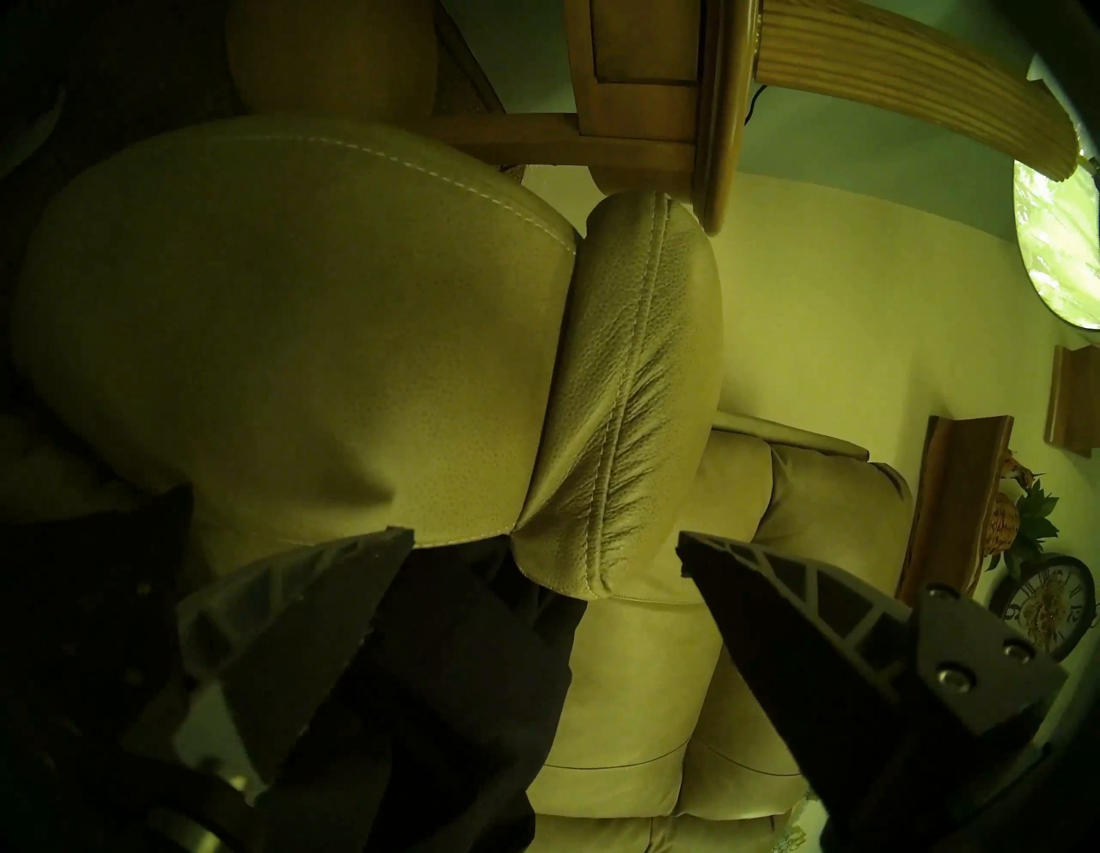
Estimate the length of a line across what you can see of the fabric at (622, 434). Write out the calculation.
Real size ≈ 17.0 cm
Opposite edges: (585, 598), (676, 203)
Size in the image = √((676 - 585)² + (598 - 203)²) = 405 px
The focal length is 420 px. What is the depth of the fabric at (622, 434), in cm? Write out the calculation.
Distance = focal length × real size / size in the image = 420 × 17.0 / 405 = 17.6 cm
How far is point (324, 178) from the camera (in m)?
0.11
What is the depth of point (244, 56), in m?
0.35
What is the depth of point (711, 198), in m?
0.34
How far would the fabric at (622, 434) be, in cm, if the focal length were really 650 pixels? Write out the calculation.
Distance = focal length × real size / size in the image = 650 × 17.0 / 405 = 27.3 cm
